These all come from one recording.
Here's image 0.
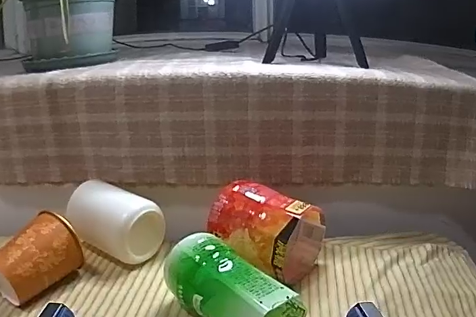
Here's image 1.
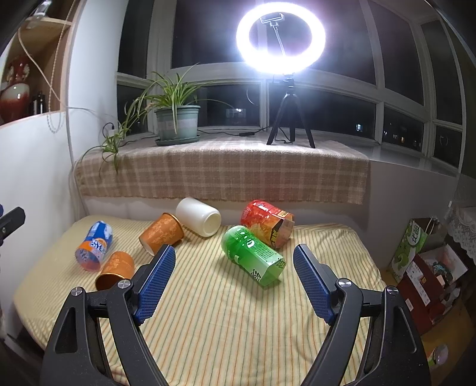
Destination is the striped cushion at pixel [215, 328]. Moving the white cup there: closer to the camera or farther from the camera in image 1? closer
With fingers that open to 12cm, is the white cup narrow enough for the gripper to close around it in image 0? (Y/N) Y
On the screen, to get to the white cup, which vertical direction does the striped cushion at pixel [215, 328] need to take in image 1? up
